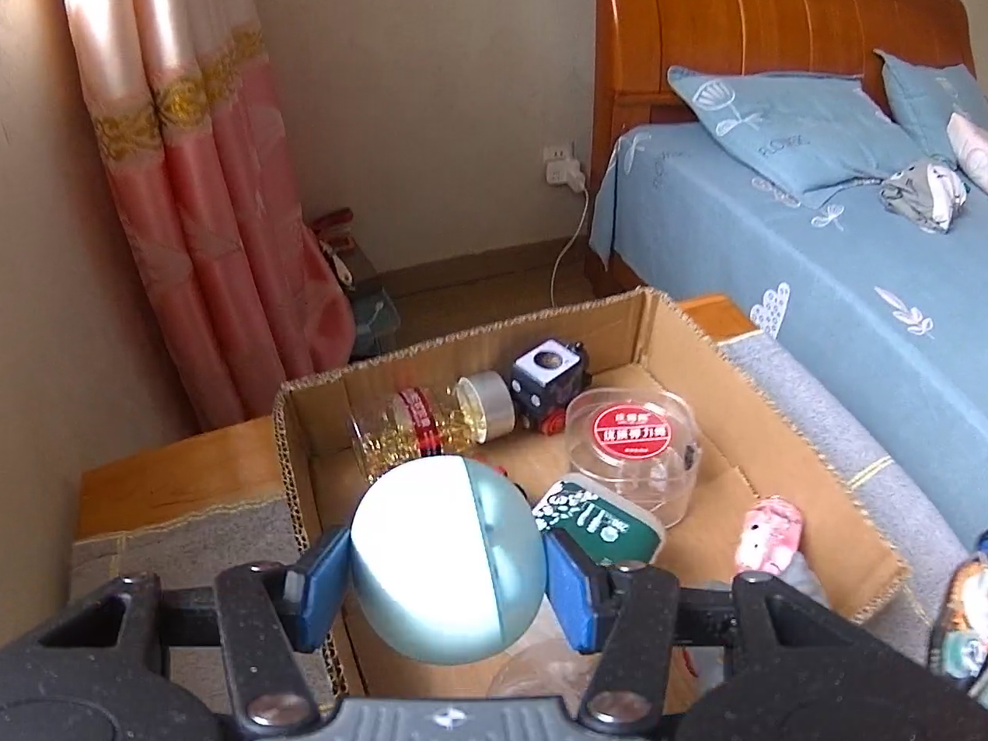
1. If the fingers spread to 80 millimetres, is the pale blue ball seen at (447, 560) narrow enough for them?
Yep.
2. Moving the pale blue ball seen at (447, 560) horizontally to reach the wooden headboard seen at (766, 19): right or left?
Right.
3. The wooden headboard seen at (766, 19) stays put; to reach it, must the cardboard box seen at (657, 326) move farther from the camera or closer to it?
Farther.
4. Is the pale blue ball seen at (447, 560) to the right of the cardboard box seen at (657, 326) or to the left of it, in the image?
Left.
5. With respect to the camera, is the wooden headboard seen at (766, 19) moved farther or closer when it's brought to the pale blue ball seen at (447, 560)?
Closer.
